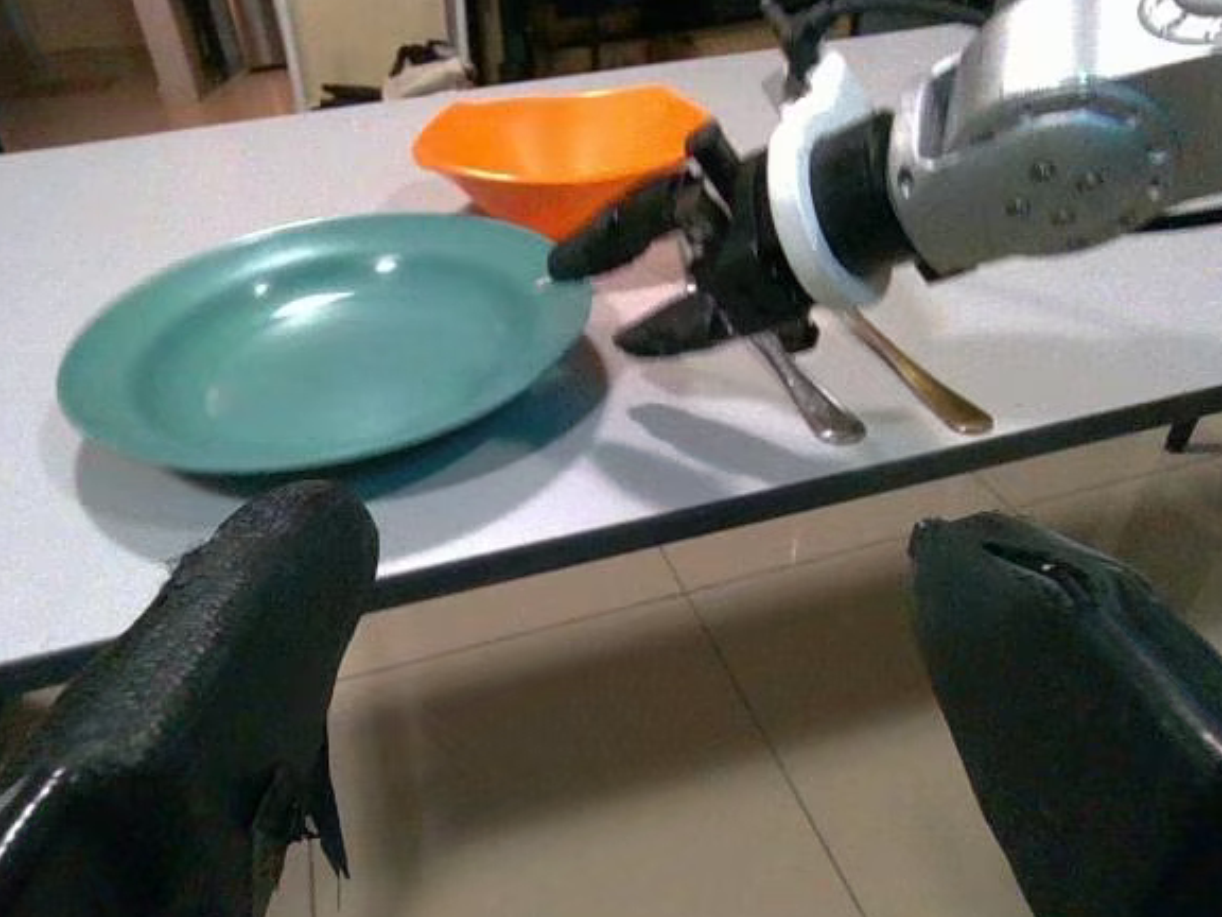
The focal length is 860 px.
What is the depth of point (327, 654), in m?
0.086
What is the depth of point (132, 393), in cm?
36.0
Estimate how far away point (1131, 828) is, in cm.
6.4
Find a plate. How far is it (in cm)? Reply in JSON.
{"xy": [325, 342], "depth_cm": 41.3}
